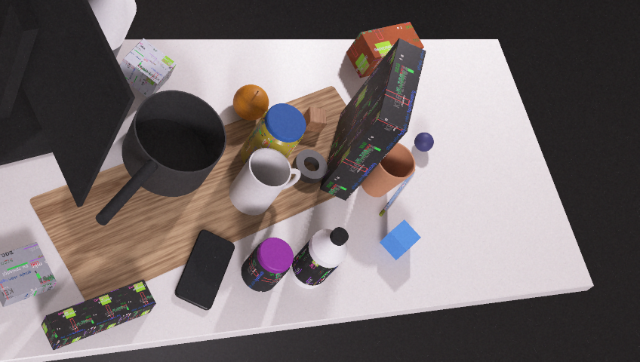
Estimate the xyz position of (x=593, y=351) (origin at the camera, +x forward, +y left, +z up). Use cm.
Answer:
(349.6, -83.5, -52.2)

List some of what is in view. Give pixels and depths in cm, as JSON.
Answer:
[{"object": "cube", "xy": [400, 240], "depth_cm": 216.2}, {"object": "box", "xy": [146, 68], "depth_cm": 211.3}]

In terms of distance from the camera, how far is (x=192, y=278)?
1.993m

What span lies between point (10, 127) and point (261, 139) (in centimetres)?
44.0

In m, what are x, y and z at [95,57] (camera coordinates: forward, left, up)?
(1.645, 0.322, 0.177)

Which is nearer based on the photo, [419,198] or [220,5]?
[419,198]

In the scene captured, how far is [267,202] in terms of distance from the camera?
2.079 metres

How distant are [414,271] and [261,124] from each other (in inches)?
16.48

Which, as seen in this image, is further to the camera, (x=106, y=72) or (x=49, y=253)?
(x=49, y=253)

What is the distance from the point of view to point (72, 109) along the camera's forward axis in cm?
176.5

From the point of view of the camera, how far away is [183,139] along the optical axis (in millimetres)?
2129

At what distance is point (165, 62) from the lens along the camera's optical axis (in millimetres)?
2136

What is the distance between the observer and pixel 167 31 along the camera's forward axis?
3441mm

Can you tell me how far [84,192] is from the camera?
5.939 ft

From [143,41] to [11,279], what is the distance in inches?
21.30

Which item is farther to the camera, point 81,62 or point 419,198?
point 419,198

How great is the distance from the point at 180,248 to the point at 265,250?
158 millimetres

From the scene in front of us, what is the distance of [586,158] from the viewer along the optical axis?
12.732ft
